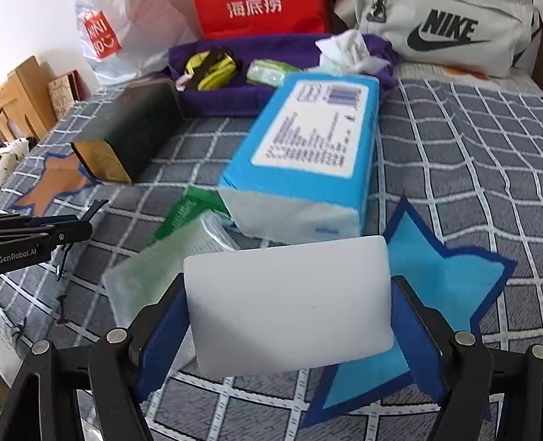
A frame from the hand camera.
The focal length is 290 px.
depth at point <448, 25> (cm): 29.6
depth at the blue star at <440, 286> (cm): 15.9
depth at point <459, 356> (cm): 6.1
depth at the white sponge at <288, 305> (cm): 10.4
depth at point <57, 184> (cm): 31.2
